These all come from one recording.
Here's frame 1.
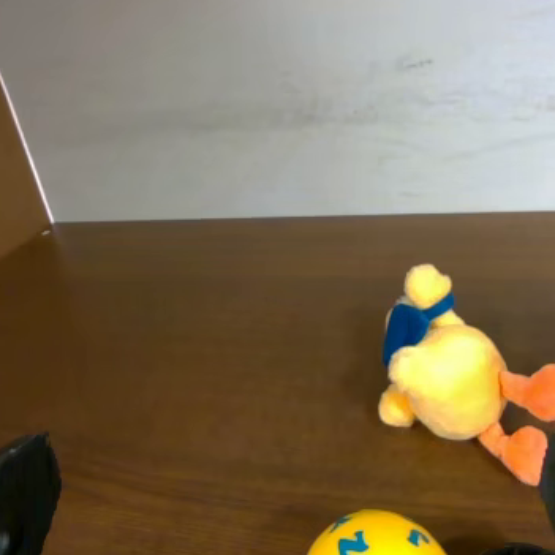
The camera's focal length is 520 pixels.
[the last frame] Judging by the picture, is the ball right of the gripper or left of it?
Right.
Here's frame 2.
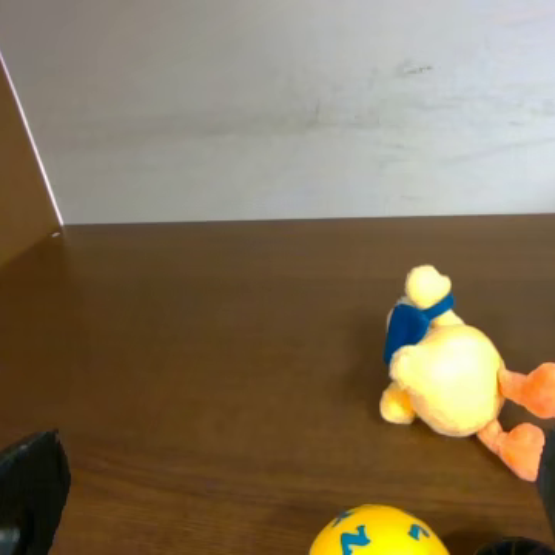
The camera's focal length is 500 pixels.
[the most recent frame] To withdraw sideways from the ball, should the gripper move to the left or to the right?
Left.
